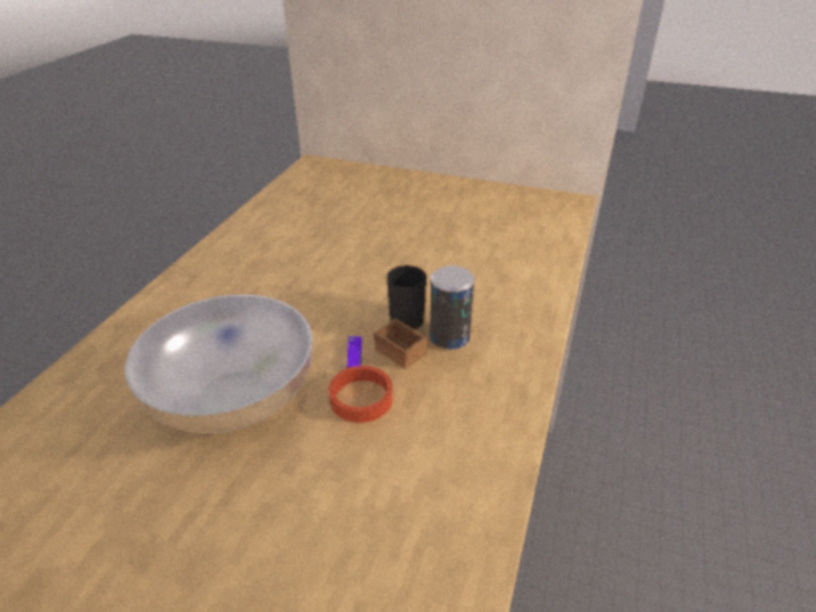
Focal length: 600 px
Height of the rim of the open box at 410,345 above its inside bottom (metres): 0.031 meters
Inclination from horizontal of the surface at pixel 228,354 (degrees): 31°
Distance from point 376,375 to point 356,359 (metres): 0.054 meters
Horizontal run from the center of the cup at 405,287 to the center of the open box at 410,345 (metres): 0.081 meters
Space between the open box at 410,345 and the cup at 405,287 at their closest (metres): 0.012 meters
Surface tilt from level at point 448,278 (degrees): 1°
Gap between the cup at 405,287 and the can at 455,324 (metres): 0.019 meters
